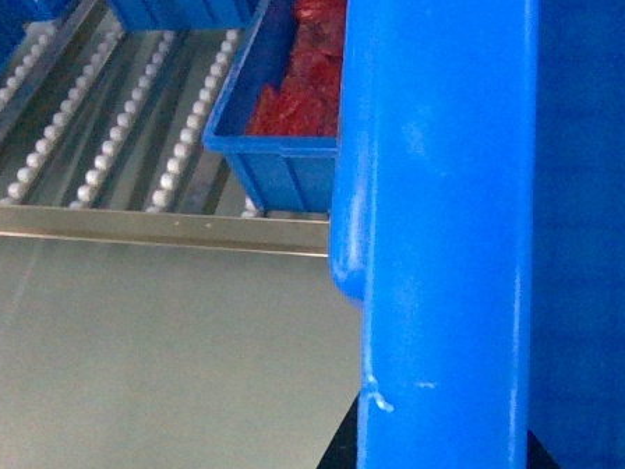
What's the distance to the point at <435, 158> from the camera position in m?
0.062

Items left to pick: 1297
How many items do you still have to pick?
1297 items

Please estimate how far the point at <197, 105> lies from the point at <441, 253>. I need it in m.
1.112

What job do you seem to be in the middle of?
It looks like handling items or bins at a roller rack, though the exact task isn't clear.

Measure how far the blue bin near <275, 158> and the point at <561, 359> are from each other. I need it in m.
0.644

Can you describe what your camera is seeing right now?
A large, smooth blue object fills much of the right side of the view, with a metal-edged roller rack at the upper left holding a blue bin of red items, above a plain grey floor.

Which is the more faraway one, the point at <490, 342> or the blue bin near <275, 158>?
blue bin near <275, 158>

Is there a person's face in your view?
No, I don't see a face.

